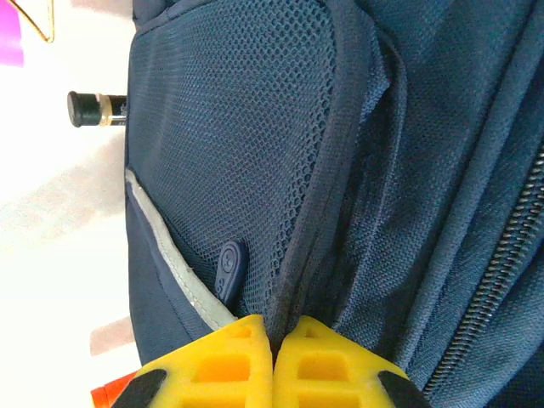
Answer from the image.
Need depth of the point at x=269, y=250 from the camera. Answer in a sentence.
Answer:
From the viewpoint of this photo, the point at x=269, y=250 is 89 millimetres away.
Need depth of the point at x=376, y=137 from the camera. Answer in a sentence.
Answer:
From the viewpoint of this photo, the point at x=376, y=137 is 85 millimetres away.
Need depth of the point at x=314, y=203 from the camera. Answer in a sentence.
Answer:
From the viewpoint of this photo, the point at x=314, y=203 is 78 millimetres away.
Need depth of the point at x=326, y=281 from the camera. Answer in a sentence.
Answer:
From the viewpoint of this photo, the point at x=326, y=281 is 93 millimetres away.
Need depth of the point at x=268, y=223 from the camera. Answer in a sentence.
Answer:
From the viewpoint of this photo, the point at x=268, y=223 is 92 millimetres away.
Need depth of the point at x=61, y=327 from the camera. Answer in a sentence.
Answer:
From the viewpoint of this photo, the point at x=61, y=327 is 562 millimetres away.
